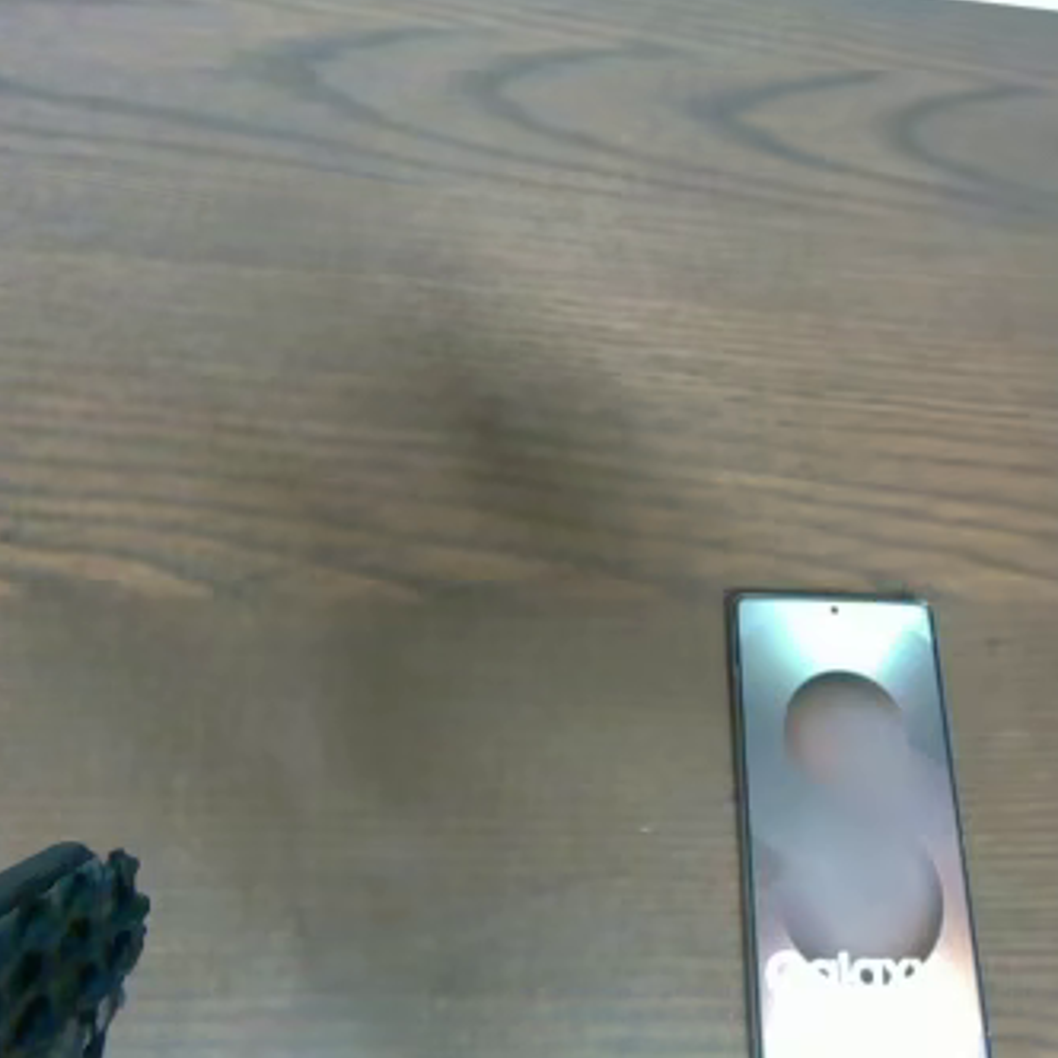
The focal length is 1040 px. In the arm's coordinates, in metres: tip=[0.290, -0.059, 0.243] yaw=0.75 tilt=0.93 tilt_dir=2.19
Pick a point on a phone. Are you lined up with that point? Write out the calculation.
Phone: at (865, 973)
Going straight down, the gripper lands at: (477, 1007)
Gap right in the picture ≈ 0.123 m
Gap up in the picture ≈ 0.011 m
Picture right, in the arm's axes = (cos(yaw), sin(yaw)) = (cos(0.75), sin(0.75)) = (0.732, 0.682)
Picture up, in the arm's axes = (-sin(yaw), cos(yaw)) = (-0.682, 0.732)
Move = gap right * picture right + gap up * picture up = 0.123 * (0.732, 0.682) + 0.011 * (-0.682, 0.732) = (0.083, 0.092) m
Target = tip + move = (0.290, -0.059) + (0.083, 0.092) = (0.373, 0.033) m
Length of the move = sqrt(0.083^2 + 0.092^2) = 0.124 m
Lined up (within 0.02 m)? 0.124 >= 0.02, so no
